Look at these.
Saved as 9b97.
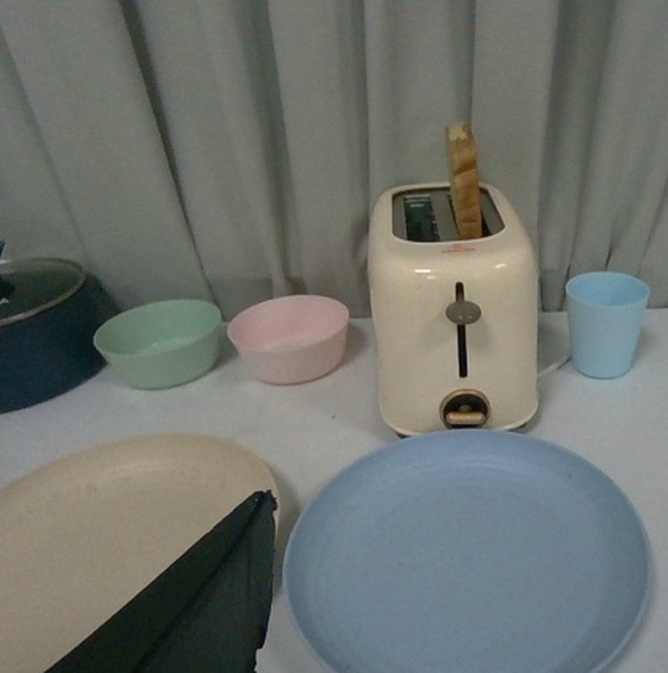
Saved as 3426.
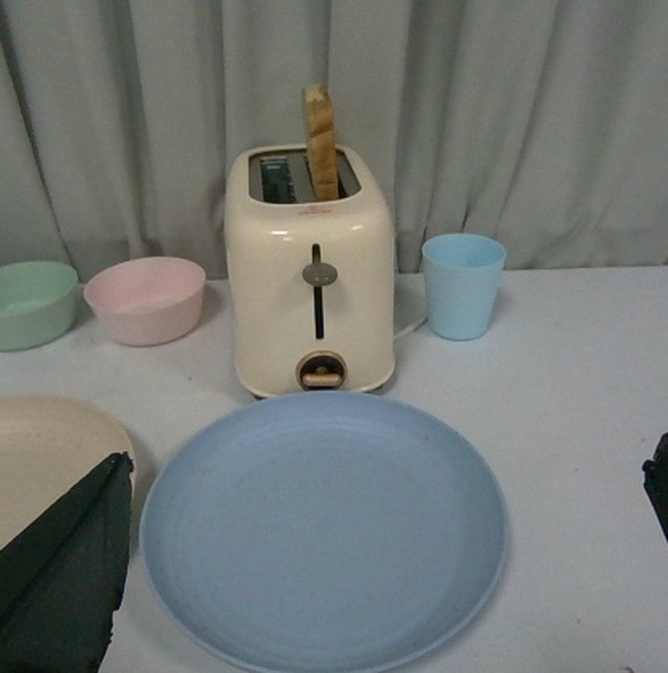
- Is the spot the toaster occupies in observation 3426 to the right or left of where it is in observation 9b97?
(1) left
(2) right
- 1
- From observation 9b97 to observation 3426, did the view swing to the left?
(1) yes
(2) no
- 2
